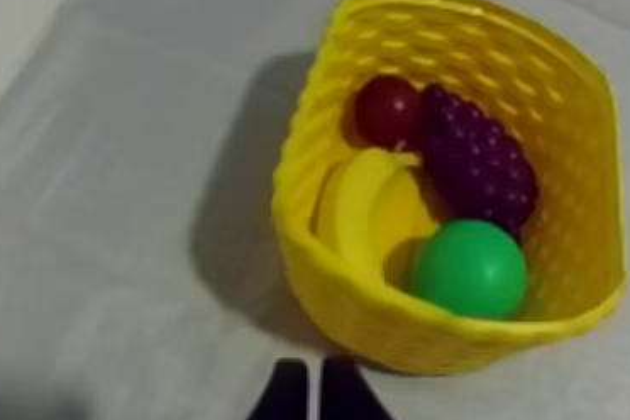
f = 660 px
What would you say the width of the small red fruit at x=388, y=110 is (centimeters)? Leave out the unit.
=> 4.7
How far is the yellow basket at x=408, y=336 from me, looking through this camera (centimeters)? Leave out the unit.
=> 29.8
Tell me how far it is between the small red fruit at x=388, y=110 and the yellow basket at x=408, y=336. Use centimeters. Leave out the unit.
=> 18.6
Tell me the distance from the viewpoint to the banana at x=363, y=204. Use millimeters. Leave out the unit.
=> 403
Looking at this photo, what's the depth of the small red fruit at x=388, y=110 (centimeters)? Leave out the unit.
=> 43.5
